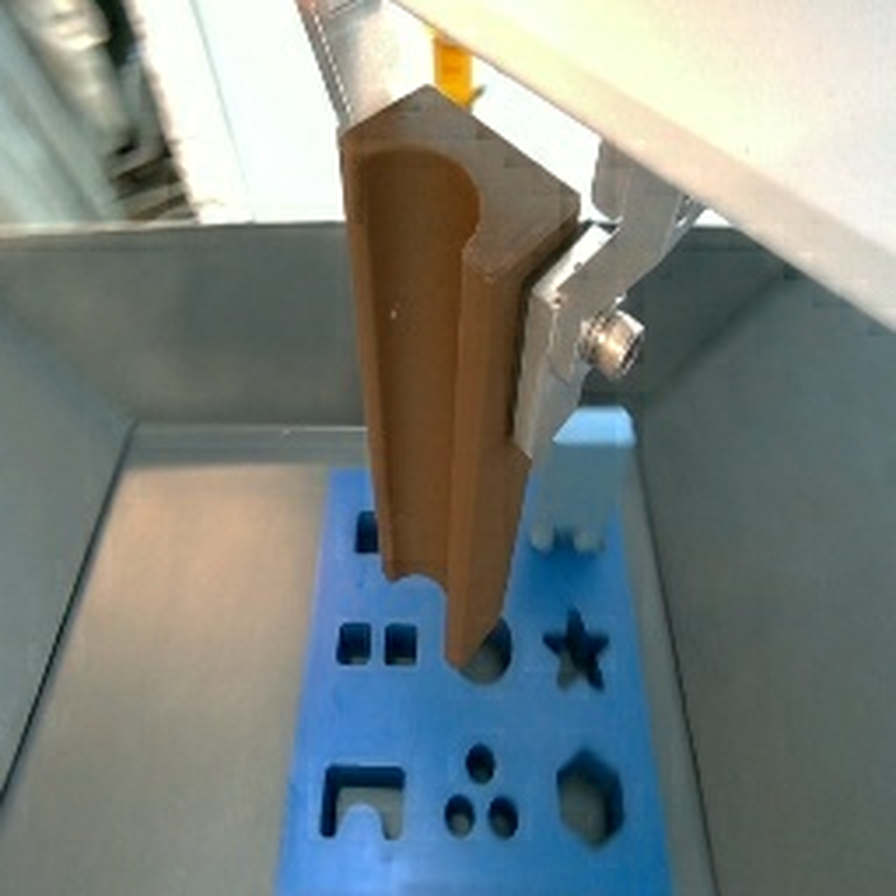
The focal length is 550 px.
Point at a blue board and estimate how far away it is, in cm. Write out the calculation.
Pixel: (411, 771)
Opposite edges: (306, 684), (642, 684)
Size in the image = 642 − 306 = 336 px
Actual size ≈ 22.4 cm
Distance from the camera = focal length × actual size / size in the image = 550 × 22.4 / 336 = 36.7 cm
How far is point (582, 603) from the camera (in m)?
0.388
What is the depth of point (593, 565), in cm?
40.2
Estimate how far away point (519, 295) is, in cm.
11.0
